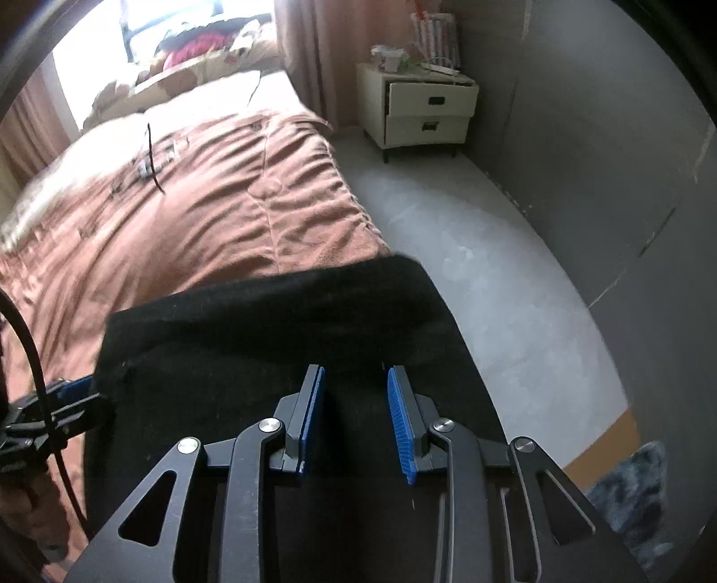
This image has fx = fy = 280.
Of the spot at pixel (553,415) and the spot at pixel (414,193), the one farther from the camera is the spot at pixel (414,193).
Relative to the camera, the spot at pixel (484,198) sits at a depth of 42 in.
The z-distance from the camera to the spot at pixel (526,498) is 2 in.
